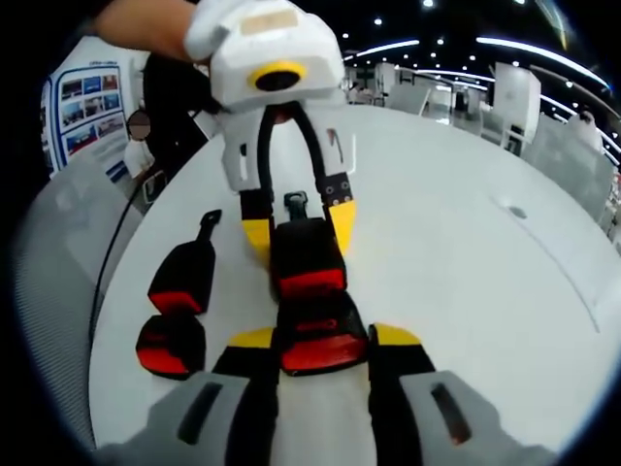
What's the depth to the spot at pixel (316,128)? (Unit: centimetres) approx. 12.9 centimetres
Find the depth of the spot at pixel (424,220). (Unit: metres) approx. 0.208 metres
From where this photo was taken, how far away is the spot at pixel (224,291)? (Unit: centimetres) approx. 15.5 centimetres
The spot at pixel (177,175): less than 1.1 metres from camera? yes
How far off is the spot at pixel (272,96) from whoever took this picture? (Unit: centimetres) approx. 9.4 centimetres
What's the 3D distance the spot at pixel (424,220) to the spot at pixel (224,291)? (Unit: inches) approx. 8.4 inches
